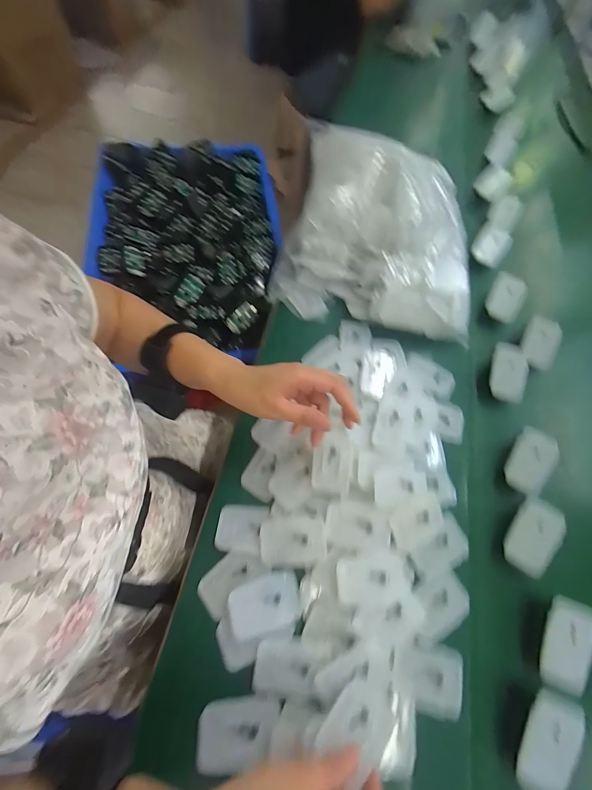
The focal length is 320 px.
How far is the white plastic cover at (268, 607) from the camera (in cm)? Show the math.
Opposite edges: (228, 620), (299, 593)
Physical span ≈ 7.6 cm
Span in pixels = sqrt((299 - 228)^2 + (620 - 593)^2) = 76 px
Distance from the camera = focal length * physical span / span in pixels = 320 * 7.6 / 76 = 32.0 cm
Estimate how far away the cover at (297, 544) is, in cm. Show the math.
Opposite edges: (259, 541), (326, 541)
Physical span ≈ 7.1 cm
Span in pixels = 326 - 259 = 67 px
Distance from the camera = focal length * physical span / span in pixels = 320 * 7.1 / 67 = 33.9 cm
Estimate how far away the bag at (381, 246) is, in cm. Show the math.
Opposite edges: (369, 132), (369, 322)
Physical span ≈ 29.3 cm
Span in pixels = 322 - 132 = 190 px
Distance from the camera = focal length * physical span / span in pixels = 320 * 29.3 / 190 = 49.3 cm
